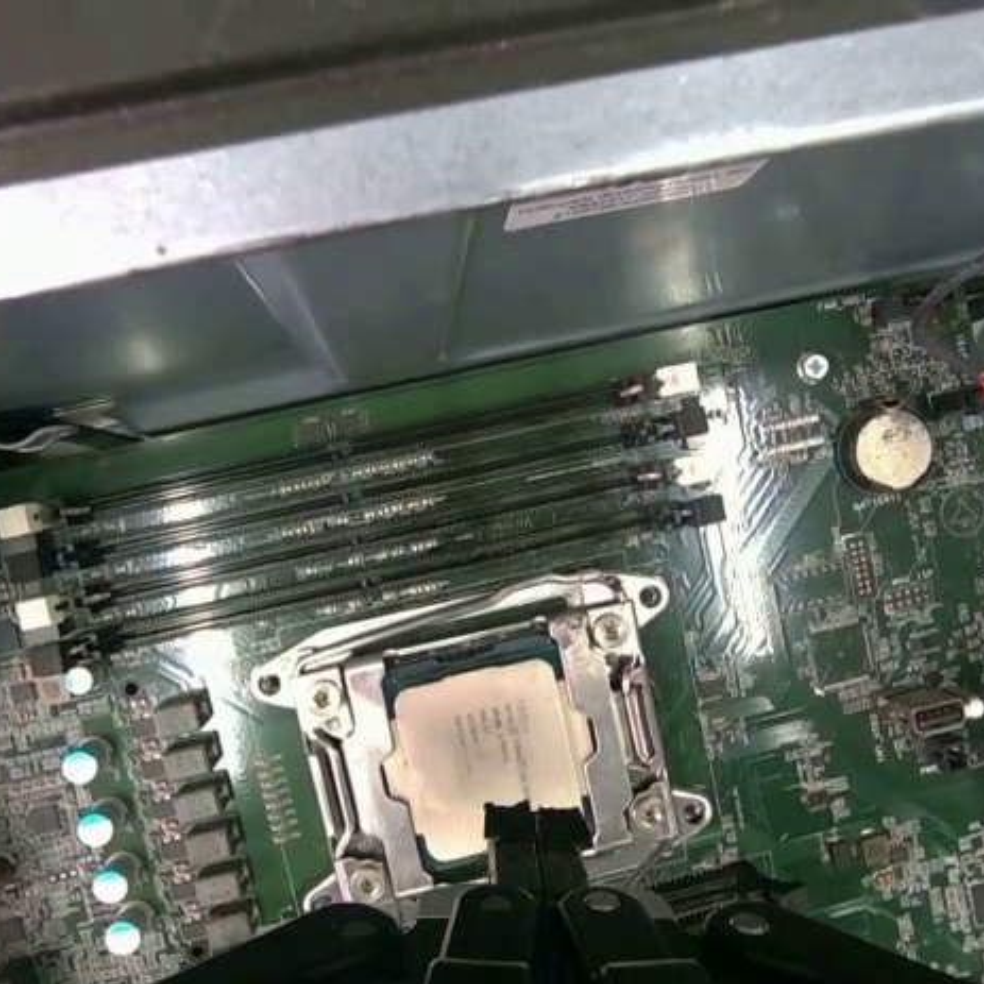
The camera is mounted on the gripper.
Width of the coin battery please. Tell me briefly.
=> 2.3 cm or so.
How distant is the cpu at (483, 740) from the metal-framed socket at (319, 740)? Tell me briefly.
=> 3.9 cm or so.
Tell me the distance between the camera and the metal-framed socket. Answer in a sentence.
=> It's 20.1 cm away.
